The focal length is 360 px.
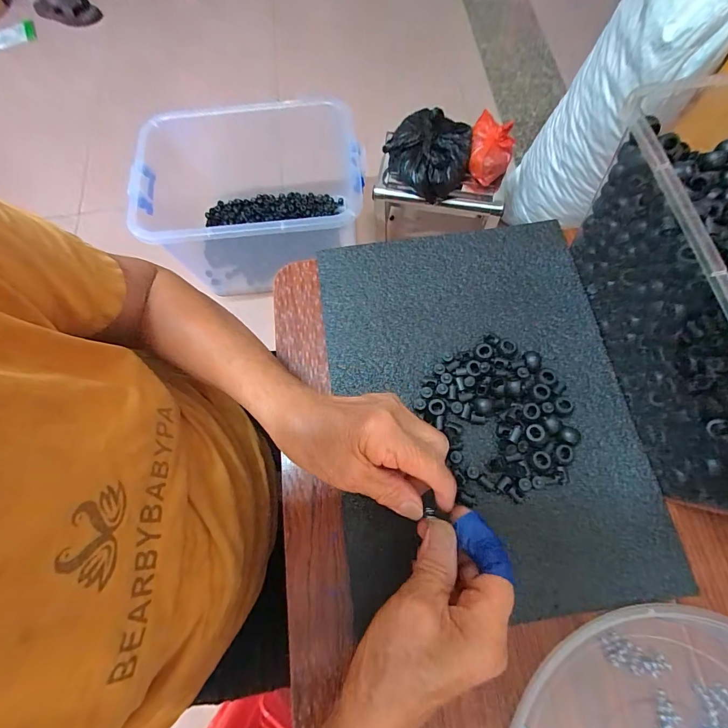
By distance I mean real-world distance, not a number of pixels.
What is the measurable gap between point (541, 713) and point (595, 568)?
0.336ft

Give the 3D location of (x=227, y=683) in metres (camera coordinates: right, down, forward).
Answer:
(-0.137, 0.327, 0.383)

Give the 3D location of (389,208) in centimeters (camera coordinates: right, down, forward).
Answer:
(7.2, -40.7, 94.9)

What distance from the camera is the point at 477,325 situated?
1.085ft

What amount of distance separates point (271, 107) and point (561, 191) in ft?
2.317

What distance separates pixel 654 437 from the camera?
272mm

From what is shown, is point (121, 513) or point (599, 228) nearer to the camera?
point (121, 513)

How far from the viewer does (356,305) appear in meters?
0.346

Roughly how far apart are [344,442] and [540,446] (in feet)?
0.549

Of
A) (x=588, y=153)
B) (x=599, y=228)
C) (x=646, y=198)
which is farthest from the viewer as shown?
(x=588, y=153)

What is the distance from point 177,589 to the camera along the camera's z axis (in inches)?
10.46

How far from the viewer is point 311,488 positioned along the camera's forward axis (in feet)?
0.985

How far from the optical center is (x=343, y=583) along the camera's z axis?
282 millimetres

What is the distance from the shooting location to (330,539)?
0.290 m

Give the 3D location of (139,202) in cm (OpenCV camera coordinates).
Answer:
(-46.6, -34.1, 79.9)

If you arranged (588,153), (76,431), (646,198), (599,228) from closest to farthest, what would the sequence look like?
(76,431) → (646,198) → (599,228) → (588,153)

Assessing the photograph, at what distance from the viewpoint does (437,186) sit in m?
0.753

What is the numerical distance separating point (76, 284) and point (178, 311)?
0.220 feet

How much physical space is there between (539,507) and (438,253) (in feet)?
0.805

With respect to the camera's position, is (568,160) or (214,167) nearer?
(568,160)

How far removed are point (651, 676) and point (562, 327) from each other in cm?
26.5

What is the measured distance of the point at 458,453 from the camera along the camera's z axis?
0.936ft

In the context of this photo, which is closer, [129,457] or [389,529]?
[129,457]
